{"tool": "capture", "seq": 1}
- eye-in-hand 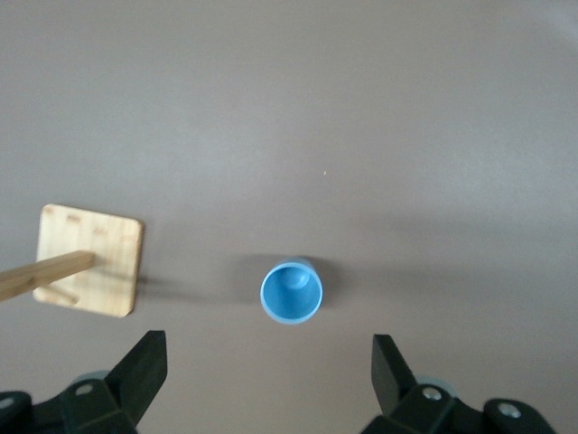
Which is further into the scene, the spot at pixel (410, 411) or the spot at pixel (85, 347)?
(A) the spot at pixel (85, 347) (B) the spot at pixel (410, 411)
(A) the spot at pixel (85, 347)

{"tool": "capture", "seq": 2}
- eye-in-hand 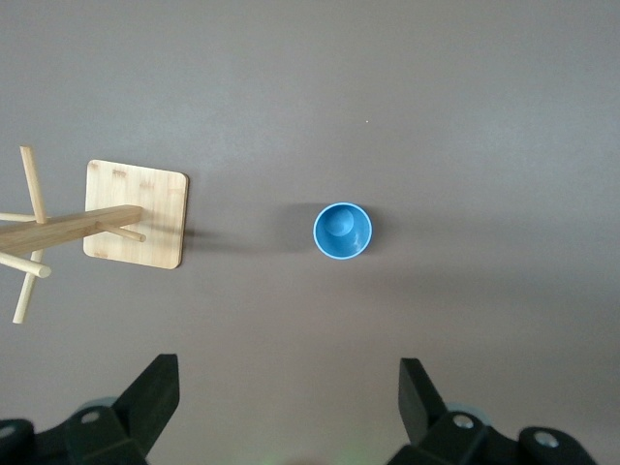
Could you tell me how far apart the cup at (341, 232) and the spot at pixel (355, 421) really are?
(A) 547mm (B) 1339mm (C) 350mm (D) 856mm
(C) 350mm

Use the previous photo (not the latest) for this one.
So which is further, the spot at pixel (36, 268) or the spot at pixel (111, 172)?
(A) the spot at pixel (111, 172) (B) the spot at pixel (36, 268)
(A) the spot at pixel (111, 172)

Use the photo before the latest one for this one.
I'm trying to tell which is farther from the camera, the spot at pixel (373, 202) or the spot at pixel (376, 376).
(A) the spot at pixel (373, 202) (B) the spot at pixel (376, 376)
(A) the spot at pixel (373, 202)

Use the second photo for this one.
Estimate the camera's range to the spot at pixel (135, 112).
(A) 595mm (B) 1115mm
(A) 595mm

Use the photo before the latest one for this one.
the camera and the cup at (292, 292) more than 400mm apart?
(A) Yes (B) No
(A) Yes

